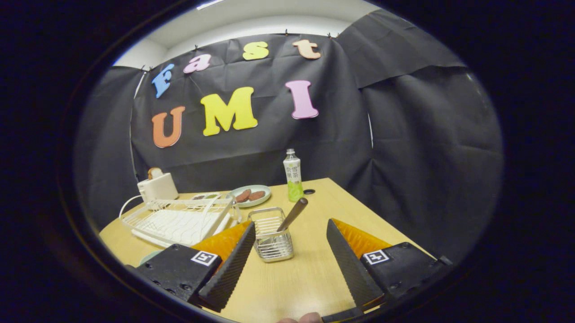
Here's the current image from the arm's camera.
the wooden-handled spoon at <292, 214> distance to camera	20.4 cm
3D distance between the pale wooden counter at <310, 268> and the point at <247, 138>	79.4 cm
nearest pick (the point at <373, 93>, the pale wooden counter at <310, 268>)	the pale wooden counter at <310, 268>
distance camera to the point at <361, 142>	90.2 cm
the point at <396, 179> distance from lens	69.5 cm
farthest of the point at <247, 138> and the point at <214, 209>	the point at <247, 138>
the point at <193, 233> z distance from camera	30.9 cm
